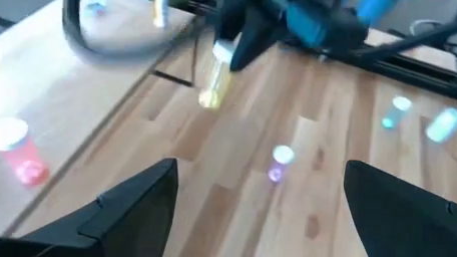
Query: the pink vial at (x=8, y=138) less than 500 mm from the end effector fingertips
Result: yes
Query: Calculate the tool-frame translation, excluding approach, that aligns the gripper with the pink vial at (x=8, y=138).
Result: left: 183 mm, then down: 40 mm
